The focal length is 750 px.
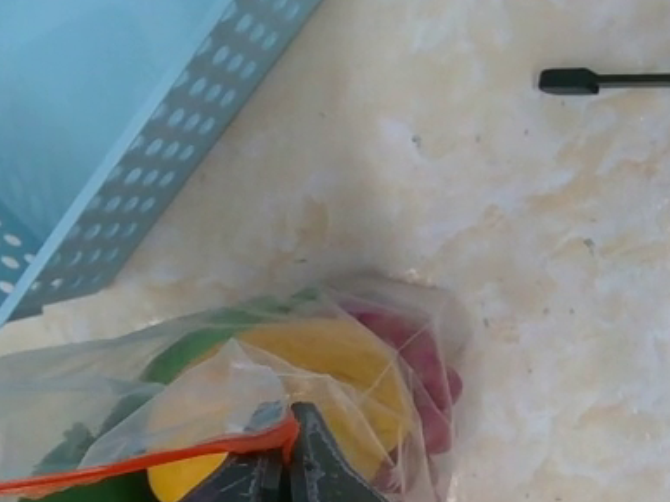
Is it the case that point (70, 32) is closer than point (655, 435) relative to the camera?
No

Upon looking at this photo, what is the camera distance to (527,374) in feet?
1.04

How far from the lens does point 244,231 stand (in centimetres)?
35.0

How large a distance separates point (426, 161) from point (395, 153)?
0.01m

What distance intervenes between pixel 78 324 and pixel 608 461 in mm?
257

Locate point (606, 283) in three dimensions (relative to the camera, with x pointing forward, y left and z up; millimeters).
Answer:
(309, -111, -14)

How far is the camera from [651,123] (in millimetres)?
305

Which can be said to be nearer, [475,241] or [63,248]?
[63,248]

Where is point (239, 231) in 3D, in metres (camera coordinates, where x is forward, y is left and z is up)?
(0.350, 0.045, 0.009)

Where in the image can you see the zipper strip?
[89,473]

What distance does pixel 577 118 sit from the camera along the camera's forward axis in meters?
0.31

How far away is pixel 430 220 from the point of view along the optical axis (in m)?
0.33

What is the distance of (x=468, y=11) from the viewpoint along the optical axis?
32.4 centimetres

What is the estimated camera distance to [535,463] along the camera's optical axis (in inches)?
12.46

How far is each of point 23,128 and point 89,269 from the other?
96mm

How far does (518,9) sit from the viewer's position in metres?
0.32

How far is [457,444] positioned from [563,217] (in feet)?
0.35

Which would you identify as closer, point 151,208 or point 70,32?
point 151,208
